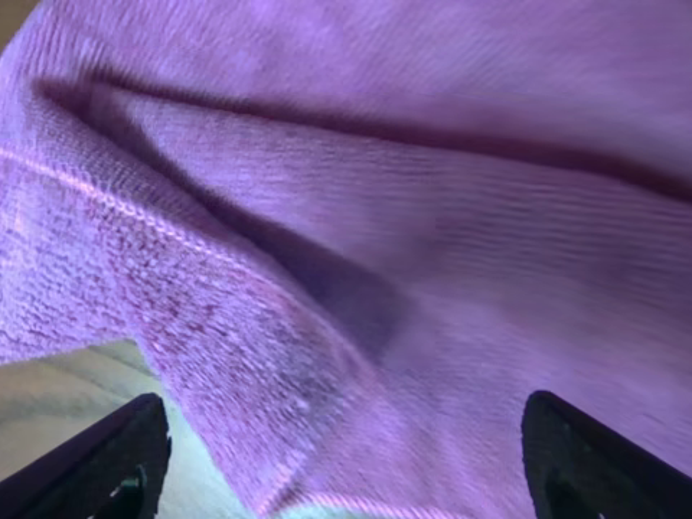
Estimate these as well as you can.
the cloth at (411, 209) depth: 13cm
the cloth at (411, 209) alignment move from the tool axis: 2cm right, 3cm up
